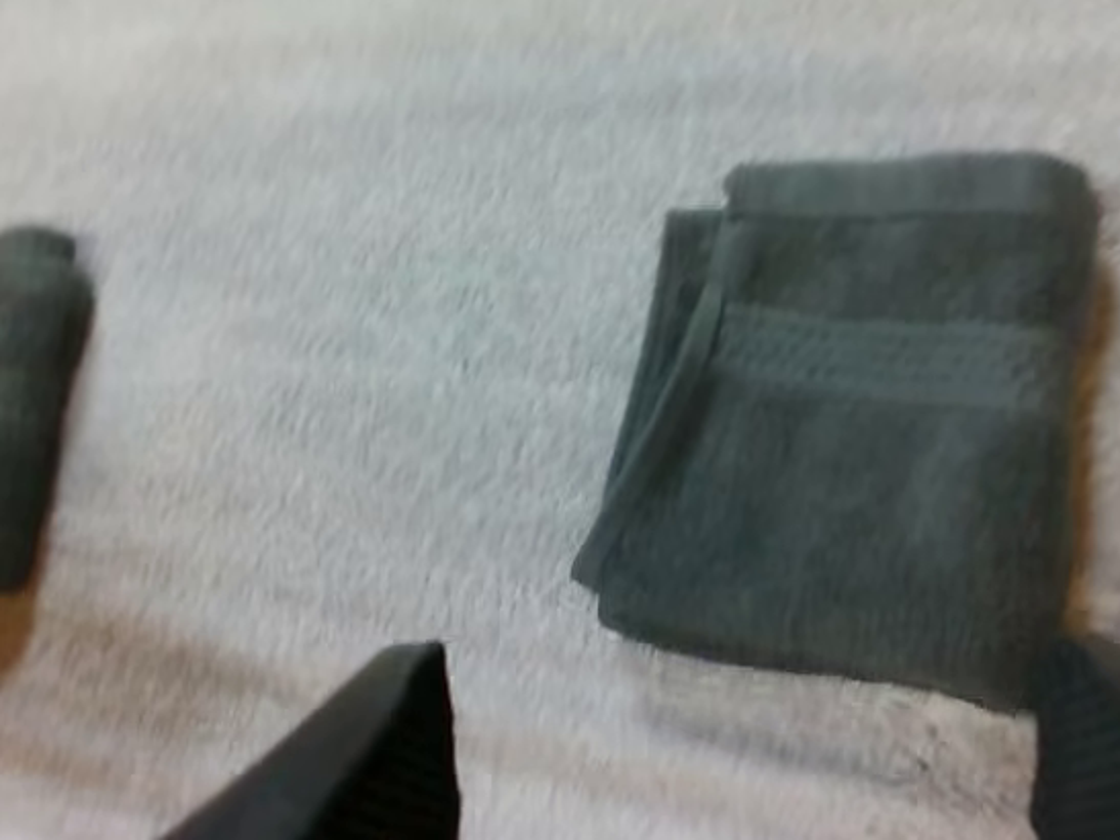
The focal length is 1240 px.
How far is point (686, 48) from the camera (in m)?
0.455
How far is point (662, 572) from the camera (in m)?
0.369
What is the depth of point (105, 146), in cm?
57.4
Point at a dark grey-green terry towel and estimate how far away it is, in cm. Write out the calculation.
Pixel: (781, 418)
Opposite edges: (804, 670), (893, 162)
Apparent span = sqrt((893 - 804)**2 + (670 - 162)**2) = 516 px
True span ~ 15.3 cm
Depth = focal length * true span / apparent span = 1240 * 15.3 / 516 = 36.8 cm
